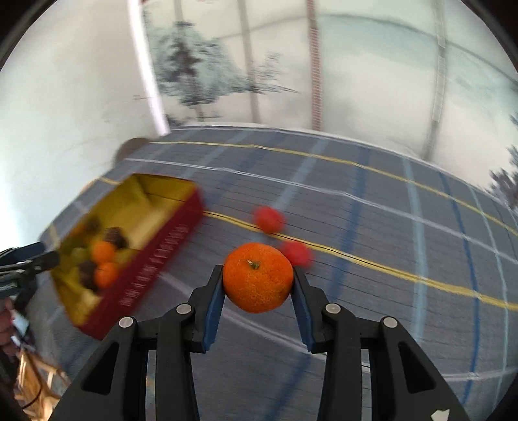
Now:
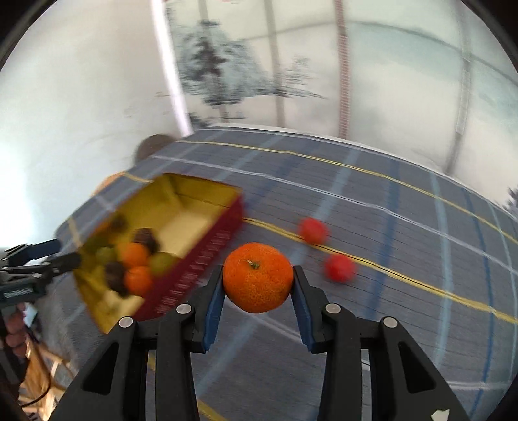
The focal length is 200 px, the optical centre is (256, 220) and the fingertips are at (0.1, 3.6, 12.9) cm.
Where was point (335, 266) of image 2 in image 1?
[290, 254]
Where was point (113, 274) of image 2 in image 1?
[86, 272]
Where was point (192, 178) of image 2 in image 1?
[160, 177]
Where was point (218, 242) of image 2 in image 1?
[177, 235]
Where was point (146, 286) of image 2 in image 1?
[112, 281]
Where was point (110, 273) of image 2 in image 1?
[84, 272]
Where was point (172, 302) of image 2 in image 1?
[134, 294]
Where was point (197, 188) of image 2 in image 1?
[167, 187]
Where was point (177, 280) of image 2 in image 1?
[137, 273]
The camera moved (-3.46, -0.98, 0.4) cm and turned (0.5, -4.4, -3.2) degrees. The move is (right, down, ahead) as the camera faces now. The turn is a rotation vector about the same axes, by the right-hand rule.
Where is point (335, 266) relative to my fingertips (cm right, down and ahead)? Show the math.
Match in image 1: (290, 254)
Lens distortion: too large to triangulate
Depth ~ 18.5 cm
Right of the camera ~ 7.8 cm
Down from the camera ~ 4.6 cm
Offset = (right, down, depth) - fingertips = (7.8, 4.6, 18.5) - (0.1, 3.6, 12.9) = (7.7, 1.0, 5.6) cm
Between the fingers? no
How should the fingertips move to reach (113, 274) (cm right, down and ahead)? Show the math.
Match in image 1: (86, 272)
Lens distortion: too large to triangulate
Depth ~ 20.3 cm
Right of the camera ~ -18.6 cm
Down from the camera ~ 7.0 cm
Offset = (right, down, depth) - fingertips = (-18.6, 7.0, 20.3) - (0.1, 3.6, 12.9) = (-18.7, 3.4, 7.4) cm
Between the fingers? no
